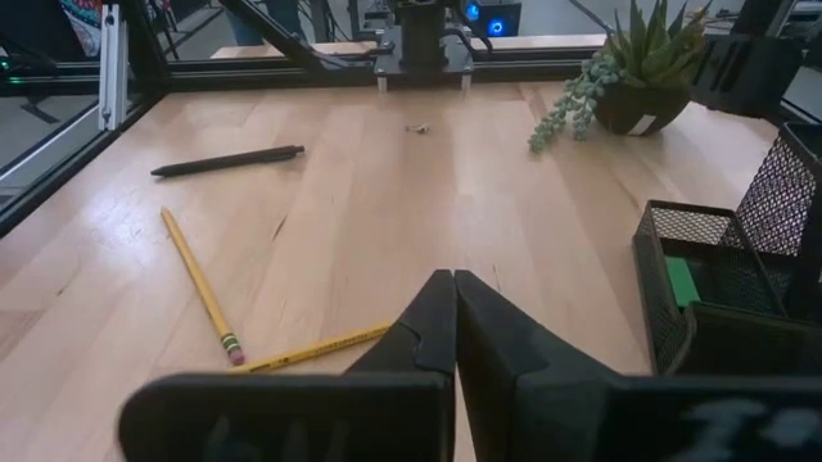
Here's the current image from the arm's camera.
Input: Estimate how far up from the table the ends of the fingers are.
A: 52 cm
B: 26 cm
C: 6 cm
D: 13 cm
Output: D: 13 cm
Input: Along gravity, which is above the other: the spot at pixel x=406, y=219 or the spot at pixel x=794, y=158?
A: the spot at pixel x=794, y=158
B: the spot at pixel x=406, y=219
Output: A: the spot at pixel x=794, y=158
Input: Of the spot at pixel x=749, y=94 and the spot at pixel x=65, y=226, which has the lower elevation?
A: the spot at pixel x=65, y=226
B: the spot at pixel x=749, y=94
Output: A: the spot at pixel x=65, y=226
